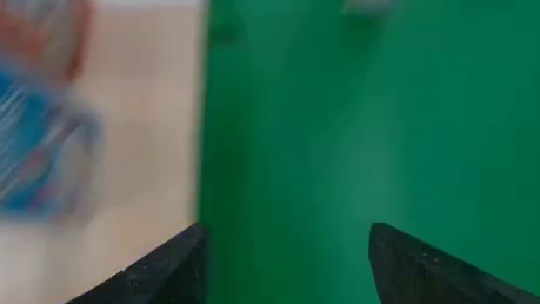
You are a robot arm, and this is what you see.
Along the camera's viewing axis, the point at (41, 291) is 24.3 cm out.
The point at (534, 218) sits 36.8 cm from the camera.
Measured from the camera, the point at (146, 61) is 27.0 cm away.
Of the two, the point at (38, 284) and the point at (222, 28), the farther is the point at (222, 28).
The vector from the point at (146, 61) to the point at (222, 28) has a length of 18.2 cm.
The estimated depth of the point at (264, 246) from the camera is 38.1 cm.
